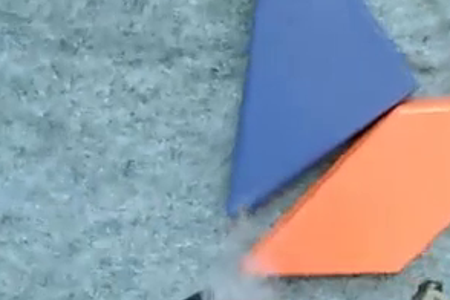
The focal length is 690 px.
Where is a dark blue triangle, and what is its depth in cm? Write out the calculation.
Position in the image: (328, 72)
Edge pixels: (249, 45), (407, 67)
Size in the image = sqrt((407 - 249)**2 + (67 - 45)**2) = 160 px
Actual size ~ 3.0 cm
Distance from the camera = focal length * actual size / size in the image = 690 * 3.0 / 160 = 12.9 cm
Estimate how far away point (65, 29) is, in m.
0.139
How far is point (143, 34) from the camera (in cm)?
13.9
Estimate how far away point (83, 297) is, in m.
0.155
